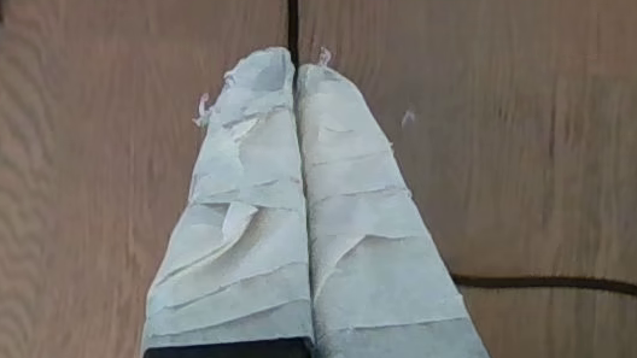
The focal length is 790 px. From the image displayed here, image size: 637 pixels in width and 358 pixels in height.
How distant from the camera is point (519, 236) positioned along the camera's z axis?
0.650 meters

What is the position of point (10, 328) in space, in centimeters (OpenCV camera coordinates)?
(-24.3, 11.8, 60.3)

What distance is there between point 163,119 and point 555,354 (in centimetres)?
35.6

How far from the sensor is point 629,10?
668mm

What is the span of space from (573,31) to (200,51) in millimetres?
303

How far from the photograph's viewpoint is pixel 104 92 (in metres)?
0.619

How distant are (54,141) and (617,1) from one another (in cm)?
47.1

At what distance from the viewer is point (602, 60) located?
2.177 feet

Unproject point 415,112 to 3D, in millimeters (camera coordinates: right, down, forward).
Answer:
(75, -55, 646)

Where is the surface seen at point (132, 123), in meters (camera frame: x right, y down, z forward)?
(-0.151, -0.045, 0.621)

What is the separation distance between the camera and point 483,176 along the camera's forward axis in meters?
0.649

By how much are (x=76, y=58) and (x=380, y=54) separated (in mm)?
248

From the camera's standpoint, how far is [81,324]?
61.0 cm

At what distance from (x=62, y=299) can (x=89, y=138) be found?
130 millimetres

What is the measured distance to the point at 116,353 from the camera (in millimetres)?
612

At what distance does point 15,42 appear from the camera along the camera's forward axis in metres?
0.613

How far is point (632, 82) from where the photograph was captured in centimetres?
66.5
